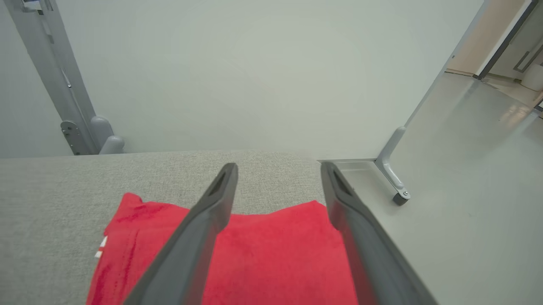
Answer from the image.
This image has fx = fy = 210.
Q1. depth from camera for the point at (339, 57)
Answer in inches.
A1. ~20.9 in.

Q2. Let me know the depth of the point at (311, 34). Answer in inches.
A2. ~19.0 in.

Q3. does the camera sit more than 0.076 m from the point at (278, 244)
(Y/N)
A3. Y.

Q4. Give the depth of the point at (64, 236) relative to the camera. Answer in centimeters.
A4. ~16.9 cm.

